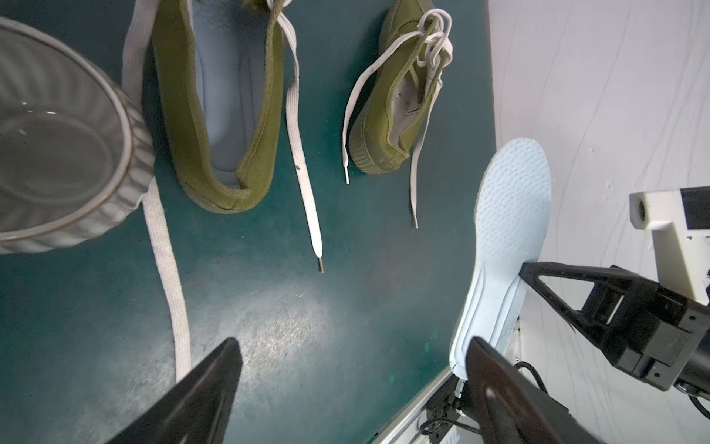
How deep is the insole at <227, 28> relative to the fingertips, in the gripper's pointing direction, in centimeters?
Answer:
about 20.4 cm
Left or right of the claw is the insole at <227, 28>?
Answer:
left
